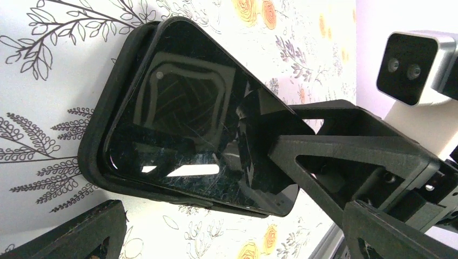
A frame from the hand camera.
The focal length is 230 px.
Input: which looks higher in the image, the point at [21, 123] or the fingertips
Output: the point at [21, 123]
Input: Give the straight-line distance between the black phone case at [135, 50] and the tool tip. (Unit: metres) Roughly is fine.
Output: ~0.08 m
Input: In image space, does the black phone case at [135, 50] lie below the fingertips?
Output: no
